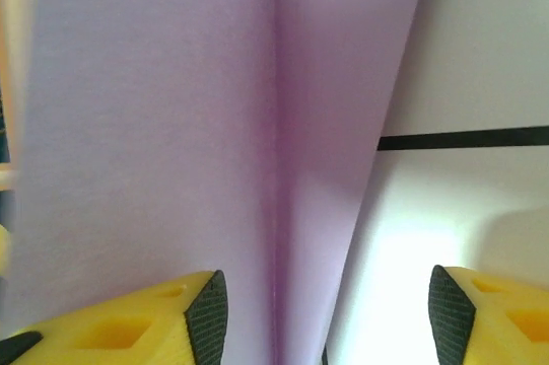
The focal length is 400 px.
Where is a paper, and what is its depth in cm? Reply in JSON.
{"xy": [239, 106], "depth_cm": 12.3}
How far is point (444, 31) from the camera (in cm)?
9.5
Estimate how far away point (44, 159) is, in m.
0.069
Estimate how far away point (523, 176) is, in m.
0.084
